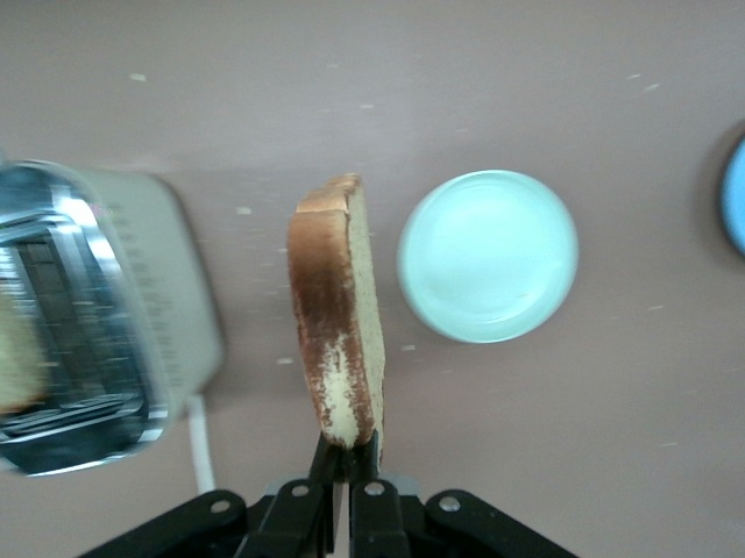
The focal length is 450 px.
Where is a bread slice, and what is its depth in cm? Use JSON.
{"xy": [332, 281], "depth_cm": 13.2}
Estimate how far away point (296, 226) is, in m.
0.14
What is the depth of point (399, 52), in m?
0.49
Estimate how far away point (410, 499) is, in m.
0.12
